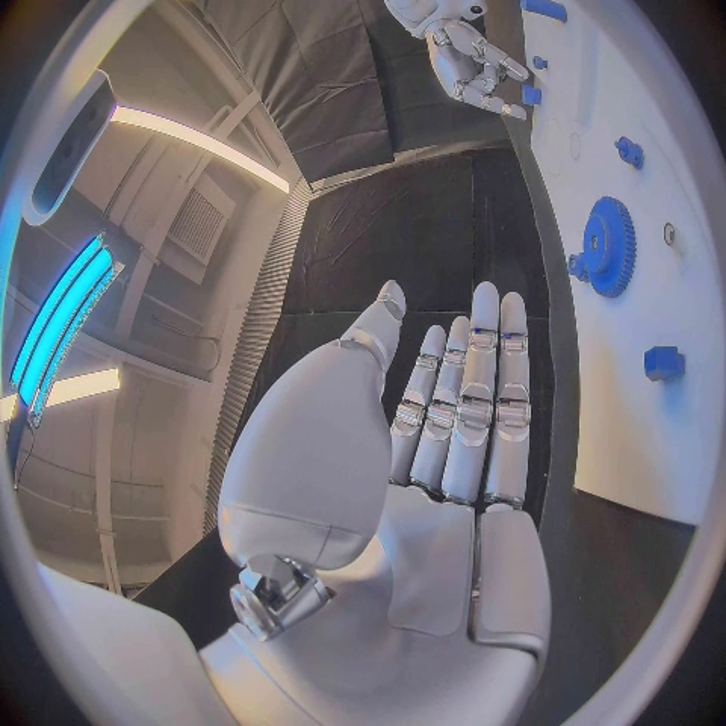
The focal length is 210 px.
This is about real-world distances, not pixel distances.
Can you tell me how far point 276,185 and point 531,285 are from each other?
186.4 cm

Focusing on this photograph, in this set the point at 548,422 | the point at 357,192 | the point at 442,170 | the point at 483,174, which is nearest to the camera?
the point at 548,422

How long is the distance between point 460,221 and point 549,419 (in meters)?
0.636

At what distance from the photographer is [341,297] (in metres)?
0.933

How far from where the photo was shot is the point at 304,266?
1.157 metres

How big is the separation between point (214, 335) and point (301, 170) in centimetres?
126.3

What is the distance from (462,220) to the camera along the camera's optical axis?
678mm

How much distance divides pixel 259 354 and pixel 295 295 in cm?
39.1

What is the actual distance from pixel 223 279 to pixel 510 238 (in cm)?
210.6

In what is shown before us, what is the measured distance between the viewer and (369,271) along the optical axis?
2.865ft

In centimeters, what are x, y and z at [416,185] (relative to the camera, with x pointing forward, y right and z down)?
(84.2, 24.5, -70.1)

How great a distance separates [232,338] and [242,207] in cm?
124.7

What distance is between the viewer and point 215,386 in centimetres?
140.8

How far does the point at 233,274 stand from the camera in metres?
1.600

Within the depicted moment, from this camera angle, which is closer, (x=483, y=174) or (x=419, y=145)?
(x=483, y=174)

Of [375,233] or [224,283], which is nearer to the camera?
[375,233]

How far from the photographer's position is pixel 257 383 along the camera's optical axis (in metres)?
1.119

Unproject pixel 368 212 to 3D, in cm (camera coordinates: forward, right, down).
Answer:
(97.1, 1.1, -64.2)

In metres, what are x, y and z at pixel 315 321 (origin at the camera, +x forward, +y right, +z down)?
(0.990, -0.251, -0.174)

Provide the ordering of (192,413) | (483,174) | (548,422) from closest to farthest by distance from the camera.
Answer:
(548,422)
(483,174)
(192,413)

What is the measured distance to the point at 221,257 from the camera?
1.607m

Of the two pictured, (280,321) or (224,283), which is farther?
(224,283)

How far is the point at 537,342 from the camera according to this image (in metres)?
0.476
